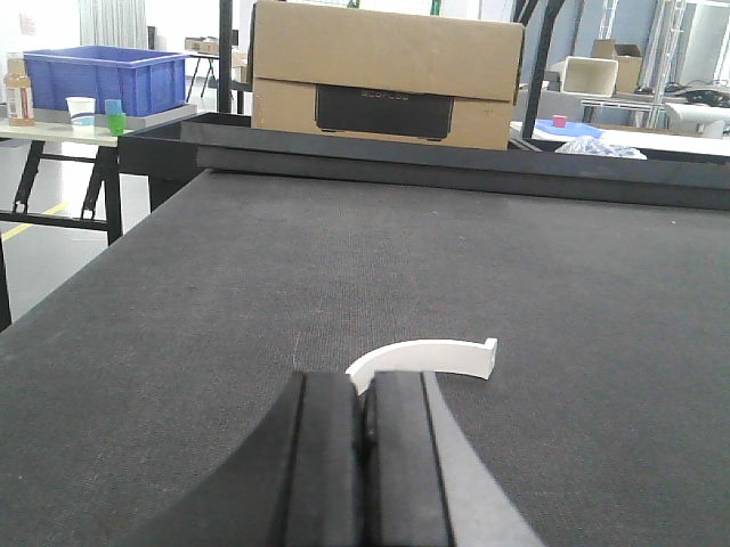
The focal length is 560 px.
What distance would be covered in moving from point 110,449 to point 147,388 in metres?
0.062

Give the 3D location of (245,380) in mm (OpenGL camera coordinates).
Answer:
(-75, -93, -403)

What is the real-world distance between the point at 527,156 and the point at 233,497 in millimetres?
986

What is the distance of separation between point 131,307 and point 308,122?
574 mm

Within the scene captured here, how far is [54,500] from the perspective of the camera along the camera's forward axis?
289 millimetres

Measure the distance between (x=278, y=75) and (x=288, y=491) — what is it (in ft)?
3.135

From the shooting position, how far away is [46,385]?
381mm

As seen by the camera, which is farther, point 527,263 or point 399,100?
point 399,100

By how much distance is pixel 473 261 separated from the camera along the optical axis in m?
0.674

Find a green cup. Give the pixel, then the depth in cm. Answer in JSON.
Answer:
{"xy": [118, 124], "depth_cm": 139.3}

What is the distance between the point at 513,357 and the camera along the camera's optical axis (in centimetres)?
46.7

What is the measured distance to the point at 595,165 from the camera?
0.991 meters

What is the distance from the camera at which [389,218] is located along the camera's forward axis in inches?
32.23

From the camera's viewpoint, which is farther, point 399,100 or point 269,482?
point 399,100

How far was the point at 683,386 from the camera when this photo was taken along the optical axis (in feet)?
1.468

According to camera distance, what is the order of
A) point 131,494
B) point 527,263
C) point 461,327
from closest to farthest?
1. point 131,494
2. point 461,327
3. point 527,263

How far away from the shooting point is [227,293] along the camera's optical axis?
21.29 inches

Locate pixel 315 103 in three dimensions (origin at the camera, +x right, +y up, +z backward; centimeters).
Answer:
(-6.2, 25.4, -98.2)
